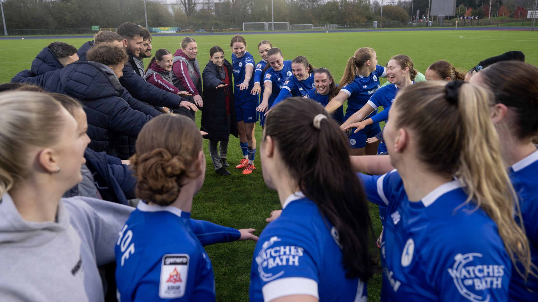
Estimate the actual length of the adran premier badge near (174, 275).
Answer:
~11 centimetres
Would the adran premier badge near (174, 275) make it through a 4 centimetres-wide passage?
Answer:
No
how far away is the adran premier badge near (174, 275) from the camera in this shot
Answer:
~88 centimetres
